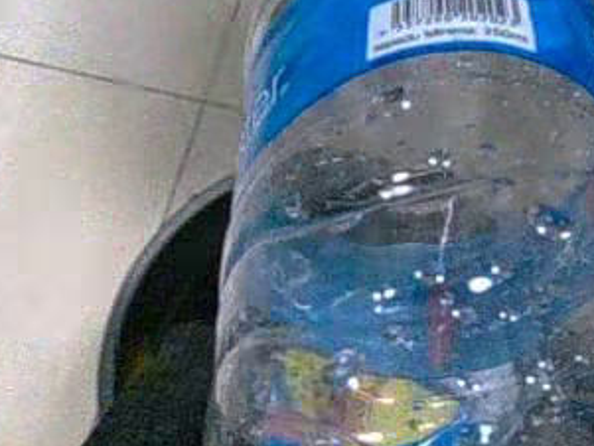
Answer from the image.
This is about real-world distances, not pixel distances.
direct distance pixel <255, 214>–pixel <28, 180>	76 centimetres
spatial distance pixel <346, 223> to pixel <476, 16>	3 centimetres
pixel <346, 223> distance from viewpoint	8 centimetres
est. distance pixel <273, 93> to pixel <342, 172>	2 centimetres
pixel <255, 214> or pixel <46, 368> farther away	pixel <46, 368>
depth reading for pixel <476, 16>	9 centimetres
